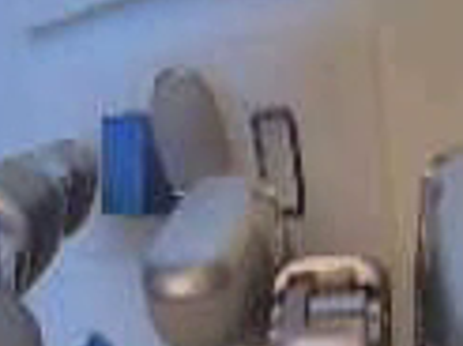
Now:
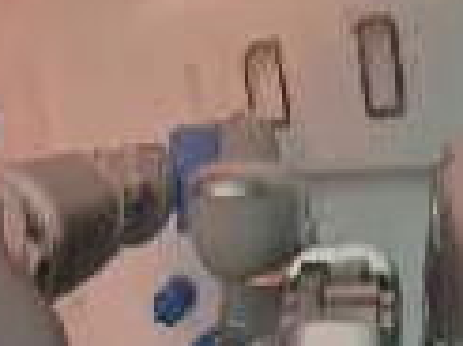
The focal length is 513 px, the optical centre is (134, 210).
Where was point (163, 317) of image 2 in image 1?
out of view
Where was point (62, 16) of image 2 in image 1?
out of view
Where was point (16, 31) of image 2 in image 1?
out of view
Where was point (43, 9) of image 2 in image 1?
out of view
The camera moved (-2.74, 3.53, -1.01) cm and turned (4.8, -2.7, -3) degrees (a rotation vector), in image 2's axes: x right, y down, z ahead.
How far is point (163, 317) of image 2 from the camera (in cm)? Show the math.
In image 1: out of view, so can't triangulate
Depth by eye ≈ 20.6 cm
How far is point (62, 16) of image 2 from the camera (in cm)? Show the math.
In image 1: out of view, so can't triangulate
Depth by eye ≈ 21.6 cm
